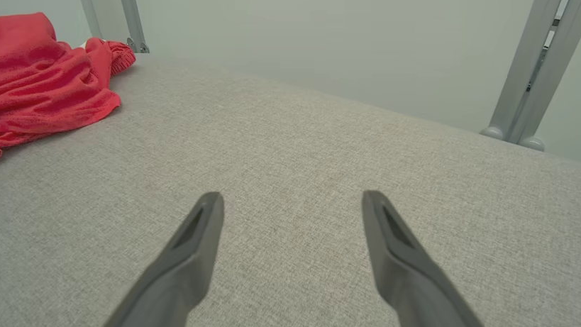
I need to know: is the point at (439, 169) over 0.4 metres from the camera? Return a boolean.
False
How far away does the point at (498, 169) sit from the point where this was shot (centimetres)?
It's 29.2 centimetres away.
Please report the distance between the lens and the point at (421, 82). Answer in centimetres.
The depth is 63.6 centimetres.
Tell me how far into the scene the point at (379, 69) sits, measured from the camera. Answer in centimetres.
The depth is 66.9 centimetres.
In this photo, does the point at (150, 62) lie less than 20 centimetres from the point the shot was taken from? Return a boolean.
False
